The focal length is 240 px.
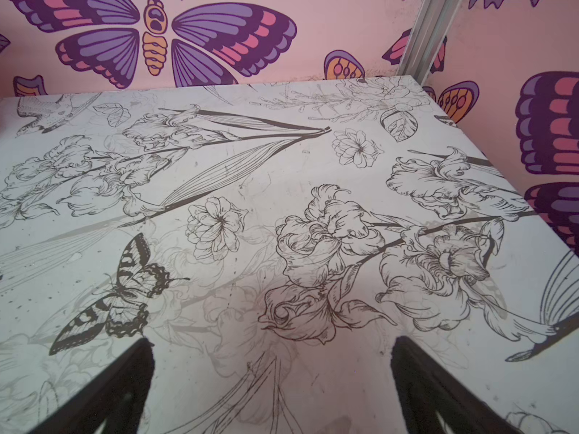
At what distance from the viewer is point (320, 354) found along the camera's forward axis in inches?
6.37

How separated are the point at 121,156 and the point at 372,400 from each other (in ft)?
1.014

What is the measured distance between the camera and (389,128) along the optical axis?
312mm

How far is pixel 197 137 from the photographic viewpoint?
0.285 metres

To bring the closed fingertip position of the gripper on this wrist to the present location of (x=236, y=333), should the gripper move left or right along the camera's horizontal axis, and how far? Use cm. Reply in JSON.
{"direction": "left", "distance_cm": 3.0}

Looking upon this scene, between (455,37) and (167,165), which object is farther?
(455,37)

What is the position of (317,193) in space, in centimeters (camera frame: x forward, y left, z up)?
(24.3, -2.7, 2.2)

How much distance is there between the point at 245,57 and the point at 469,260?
0.375 metres

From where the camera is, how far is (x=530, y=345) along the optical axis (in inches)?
6.88

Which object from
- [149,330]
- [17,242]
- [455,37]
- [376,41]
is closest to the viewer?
[149,330]

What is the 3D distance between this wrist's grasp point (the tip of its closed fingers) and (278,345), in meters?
0.074

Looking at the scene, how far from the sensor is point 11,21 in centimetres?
28.9

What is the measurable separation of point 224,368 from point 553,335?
0.725 ft

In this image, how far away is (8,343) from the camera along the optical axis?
15.0cm

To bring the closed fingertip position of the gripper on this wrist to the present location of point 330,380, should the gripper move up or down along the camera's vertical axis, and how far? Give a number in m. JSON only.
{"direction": "down", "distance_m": 0.045}

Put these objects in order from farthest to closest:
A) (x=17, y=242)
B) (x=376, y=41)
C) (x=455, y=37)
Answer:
(x=376, y=41) → (x=455, y=37) → (x=17, y=242)

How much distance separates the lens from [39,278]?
17.6 centimetres

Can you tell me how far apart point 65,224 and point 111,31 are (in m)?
0.274

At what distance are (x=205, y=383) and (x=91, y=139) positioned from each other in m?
0.287

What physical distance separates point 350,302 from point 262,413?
87 mm

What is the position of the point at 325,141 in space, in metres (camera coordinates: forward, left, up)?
(0.291, -0.041, 0.083)

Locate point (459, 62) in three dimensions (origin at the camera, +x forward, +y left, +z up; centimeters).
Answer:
(34.8, -23.2, 19.8)

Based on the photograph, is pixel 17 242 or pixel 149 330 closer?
pixel 149 330

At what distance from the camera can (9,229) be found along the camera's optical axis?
19.8cm

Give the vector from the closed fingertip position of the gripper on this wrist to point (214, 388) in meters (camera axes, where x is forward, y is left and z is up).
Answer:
(0.051, 0.040, -0.048)

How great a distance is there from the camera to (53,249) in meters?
0.191

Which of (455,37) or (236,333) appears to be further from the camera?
(455,37)
